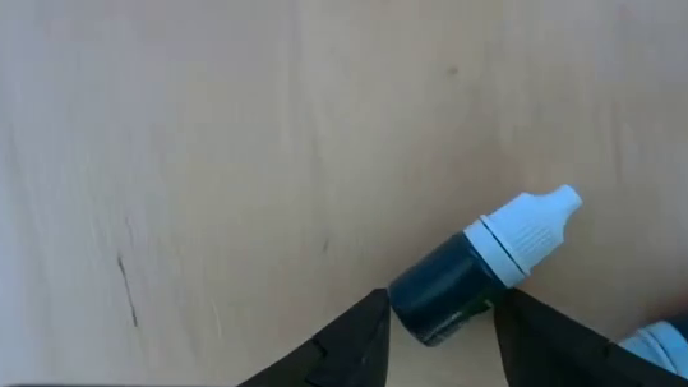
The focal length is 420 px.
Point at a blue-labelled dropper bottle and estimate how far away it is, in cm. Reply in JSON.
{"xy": [455, 285], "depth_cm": 8.6}
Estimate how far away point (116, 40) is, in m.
0.111
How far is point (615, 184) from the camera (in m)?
0.095
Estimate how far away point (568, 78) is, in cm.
9.5
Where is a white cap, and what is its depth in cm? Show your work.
Position in the image: (513, 236)
Opposite edges: (510, 201), (549, 253)
Size in the image = √((549 − 510)² + (253 − 201)²) = 65 px
Actual size ≈ 1.4 cm
Distance from the camera = focal length × actual size / size in the image = 420 × 1.4 / 65 = 9.0 cm
